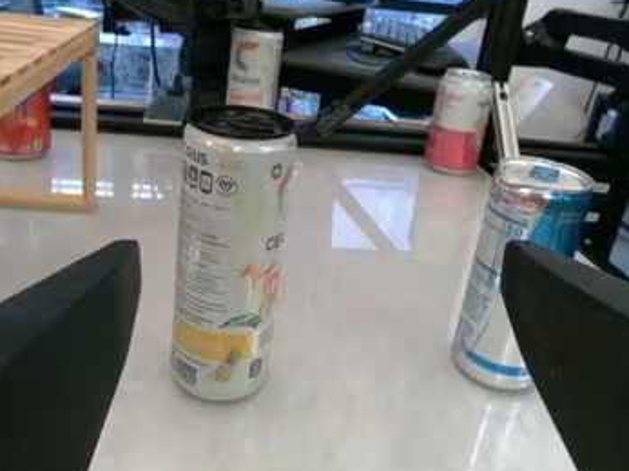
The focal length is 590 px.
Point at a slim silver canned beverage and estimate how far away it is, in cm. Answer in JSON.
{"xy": [236, 136], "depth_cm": 27.5}
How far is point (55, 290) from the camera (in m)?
0.082
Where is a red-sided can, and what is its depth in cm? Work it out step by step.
Pixel: (463, 107)
Endpoints: (446, 170), (471, 72)
Apparent size = √((471 − 446)² + (170 − 72)²) = 101 px
Physical size ≈ 12.3 cm
Distance from the camera = focal length × physical size / apparent size = 590 × 12.3 / 101 = 71.9 cm
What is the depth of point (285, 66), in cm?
106.3
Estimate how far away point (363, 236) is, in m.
0.535
